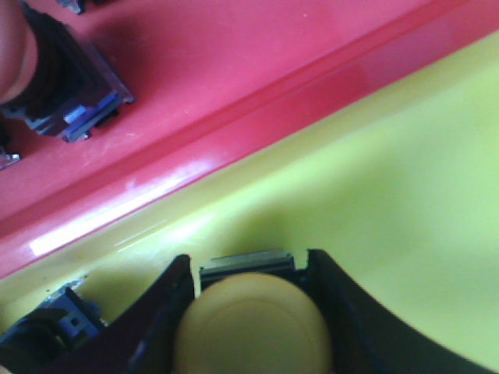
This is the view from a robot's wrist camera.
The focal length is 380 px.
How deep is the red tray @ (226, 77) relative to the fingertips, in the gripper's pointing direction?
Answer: 7.7 cm in the pointing direction.
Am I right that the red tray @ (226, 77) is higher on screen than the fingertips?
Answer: Yes.
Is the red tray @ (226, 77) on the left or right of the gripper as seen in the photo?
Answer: Going by the photo, left.
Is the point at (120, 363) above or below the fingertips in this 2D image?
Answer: In the 2D image, the point at (120, 363) is below the fingertips.
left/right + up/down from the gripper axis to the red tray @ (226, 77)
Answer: It's 1.3 cm left and 5.3 cm up in the gripper's frame.
